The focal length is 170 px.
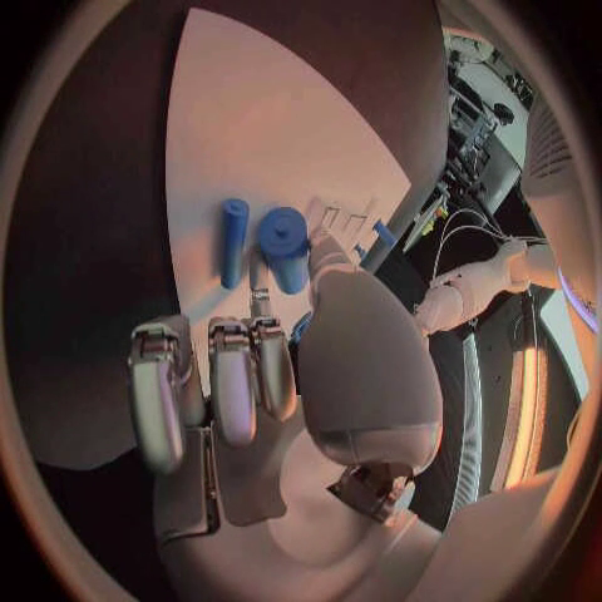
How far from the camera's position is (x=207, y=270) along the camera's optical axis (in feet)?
0.347

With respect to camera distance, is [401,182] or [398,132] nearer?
[398,132]

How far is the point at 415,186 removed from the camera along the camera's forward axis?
11.84 inches

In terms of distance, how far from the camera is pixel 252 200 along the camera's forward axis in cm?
9.4

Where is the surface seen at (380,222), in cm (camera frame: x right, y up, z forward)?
(13.7, 10.2, 24.2)

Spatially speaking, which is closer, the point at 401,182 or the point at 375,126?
the point at 375,126

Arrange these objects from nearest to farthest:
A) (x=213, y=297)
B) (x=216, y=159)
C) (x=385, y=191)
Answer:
(x=216, y=159), (x=213, y=297), (x=385, y=191)

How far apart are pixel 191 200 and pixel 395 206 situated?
0.354 metres

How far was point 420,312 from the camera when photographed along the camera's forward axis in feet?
1.146

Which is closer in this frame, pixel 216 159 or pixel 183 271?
pixel 216 159

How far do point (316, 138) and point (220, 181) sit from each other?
6.5 centimetres

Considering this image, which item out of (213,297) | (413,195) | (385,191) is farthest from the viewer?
(413,195)

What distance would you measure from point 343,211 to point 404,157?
0.148 m

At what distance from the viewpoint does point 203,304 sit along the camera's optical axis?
0.125m

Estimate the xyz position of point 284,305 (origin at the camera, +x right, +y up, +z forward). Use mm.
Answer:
(-17, -5, 241)

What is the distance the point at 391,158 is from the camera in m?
0.158

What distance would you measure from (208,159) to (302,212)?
8.4 cm

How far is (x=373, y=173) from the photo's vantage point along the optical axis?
0.156 m

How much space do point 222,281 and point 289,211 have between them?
0.061m

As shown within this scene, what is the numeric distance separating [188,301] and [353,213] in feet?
0.510

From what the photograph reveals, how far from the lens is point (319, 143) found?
9.3cm

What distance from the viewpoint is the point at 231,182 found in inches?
3.04

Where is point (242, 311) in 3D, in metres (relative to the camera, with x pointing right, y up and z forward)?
(-0.057, -0.009, 0.176)
